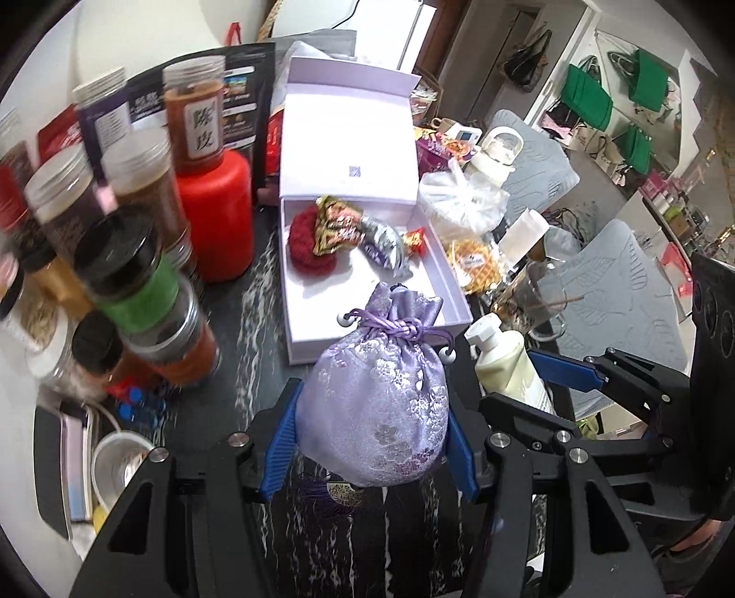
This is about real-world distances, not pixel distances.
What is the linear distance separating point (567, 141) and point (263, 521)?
2301mm

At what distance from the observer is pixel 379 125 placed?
15.69 inches

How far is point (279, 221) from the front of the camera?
368 mm

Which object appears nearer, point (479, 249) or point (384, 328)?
point (384, 328)

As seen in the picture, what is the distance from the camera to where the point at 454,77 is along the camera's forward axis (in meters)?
2.419

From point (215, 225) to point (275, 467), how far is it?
26.8 centimetres

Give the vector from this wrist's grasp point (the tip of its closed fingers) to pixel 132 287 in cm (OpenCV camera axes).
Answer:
(-15.6, -5.1, 1.0)

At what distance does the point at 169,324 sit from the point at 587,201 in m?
2.469

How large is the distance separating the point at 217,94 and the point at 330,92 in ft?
0.889

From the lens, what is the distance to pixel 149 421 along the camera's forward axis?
0.214 m

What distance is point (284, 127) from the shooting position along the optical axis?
0.352m

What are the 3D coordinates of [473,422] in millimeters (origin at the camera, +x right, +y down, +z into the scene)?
(37, 38, 85)

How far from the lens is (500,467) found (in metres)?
0.065

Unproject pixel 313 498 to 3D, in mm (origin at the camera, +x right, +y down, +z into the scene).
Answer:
(-55, 195, 244)

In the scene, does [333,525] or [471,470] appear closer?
[471,470]

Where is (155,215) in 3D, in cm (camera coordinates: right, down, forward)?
(-16.8, -7.6, 17.0)

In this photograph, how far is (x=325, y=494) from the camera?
0.250 m

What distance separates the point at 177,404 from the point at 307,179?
0.344m

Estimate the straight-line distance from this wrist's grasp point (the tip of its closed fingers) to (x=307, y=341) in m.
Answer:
0.157

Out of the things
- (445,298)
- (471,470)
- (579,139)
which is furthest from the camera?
(579,139)

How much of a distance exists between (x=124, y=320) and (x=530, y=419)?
10.49 inches

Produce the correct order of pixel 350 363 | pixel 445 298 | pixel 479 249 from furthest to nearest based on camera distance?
pixel 479 249, pixel 445 298, pixel 350 363

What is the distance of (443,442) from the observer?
0.090 meters

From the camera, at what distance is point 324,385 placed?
0.091 meters

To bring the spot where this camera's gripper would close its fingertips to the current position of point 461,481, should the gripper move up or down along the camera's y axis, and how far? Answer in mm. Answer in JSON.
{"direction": "down", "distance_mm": 17}

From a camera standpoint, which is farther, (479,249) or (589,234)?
(589,234)

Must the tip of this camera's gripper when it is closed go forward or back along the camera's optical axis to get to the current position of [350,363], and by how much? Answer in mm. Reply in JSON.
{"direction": "back", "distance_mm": 39}
